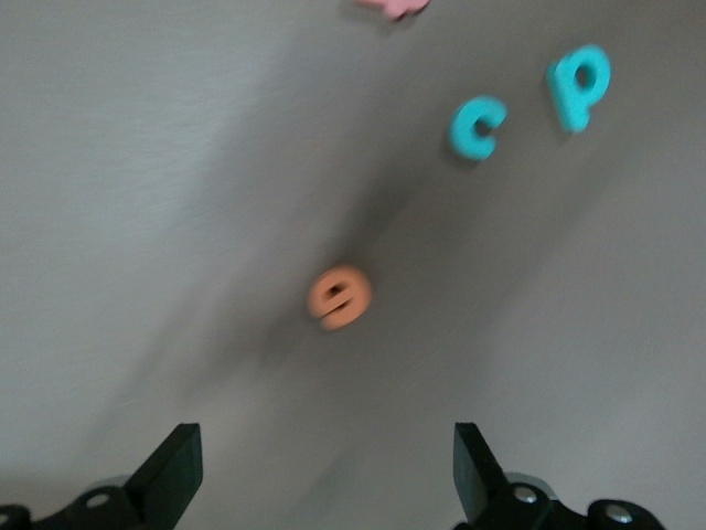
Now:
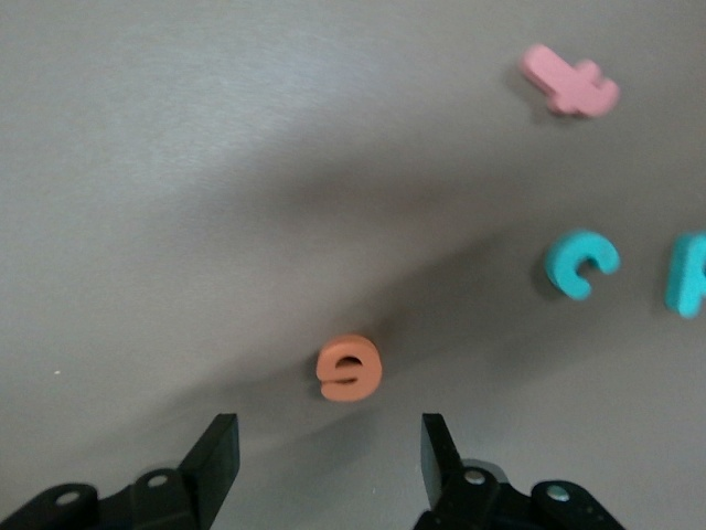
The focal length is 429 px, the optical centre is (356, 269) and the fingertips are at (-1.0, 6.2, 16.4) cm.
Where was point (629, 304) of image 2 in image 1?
[533, 140]
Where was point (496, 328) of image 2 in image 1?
[441, 213]
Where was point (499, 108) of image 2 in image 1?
[351, 39]
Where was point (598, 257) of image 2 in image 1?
[488, 115]
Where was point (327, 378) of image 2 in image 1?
[321, 312]
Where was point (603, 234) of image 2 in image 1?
[484, 95]
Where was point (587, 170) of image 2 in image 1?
[444, 51]
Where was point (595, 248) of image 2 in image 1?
[483, 110]
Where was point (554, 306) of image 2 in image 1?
[474, 172]
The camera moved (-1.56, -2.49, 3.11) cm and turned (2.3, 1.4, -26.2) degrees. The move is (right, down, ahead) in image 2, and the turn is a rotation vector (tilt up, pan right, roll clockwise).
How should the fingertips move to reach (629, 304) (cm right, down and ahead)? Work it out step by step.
Same point in image 1: (533, 140)
Lens distortion: small
Without the rotation = (533, 140) rotated by (-2.3, -1.4, 26.2) degrees = (554, 246)
Shift in x = 554 - 629 = -75 px
Pixels from centre = 554 - 356 = 198 px
Depth = (focal length * move right - pixels from centre * move ahead) / shift = (429 * (-1.56) - 198 * 3.11) / (-75) = (-669.24 - 615.78) / (-75) = -1285.02 / (-75) = 17.1 cm
Right of the camera = (x - centre x) * depth / focal length = (629 - 356) * 17.1 / 429 = 10.9 cm
Down from the camera = (y - centre y) * depth / focal length = (304 - 269) * 17.1 / 429 = 1.4 cm
Offset = (right, down, depth) - fingertips = (10.9, 1.4, 17.1) - (-1.0, 6.2, 16.4) = (11.9, -4.8, 0.7) cm
Would the fingertips close on that exact spot? no
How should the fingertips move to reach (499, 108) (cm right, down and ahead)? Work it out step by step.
Same point in image 1: (351, 39)
Lens distortion: small
Without the rotation = (351, 39) rotated by (-2.3, -1.4, 26.2) degrees = (437, 79)
Shift in x = 437 - 499 = -62 px
Pixels from centre = 437 - 356 = 81 px
Depth = (focal length * move right - pixels from centre * move ahead) / shift = (429 * (-1.56) - 81 * 3.11) / (-62) = (-669.24 - 251.91) / (-62) = -921.15 / (-62) = 14.9 cm
Right of the camera = (x - centre x) * depth / focal length = (499 - 356) * 14.9 / 429 = 5.0 cm
Down from the camera = (y - centre y) * depth / focal length = (108 - 269) * 14.9 / 429 = -5.6 cm
Offset = (right, down, depth) - fingertips = (5.0, -5.6, 14.9) - (-1.0, 6.2, 16.4) = (6.0, -11.8, -1.5) cm
Would the fingertips close on that exact spot? no
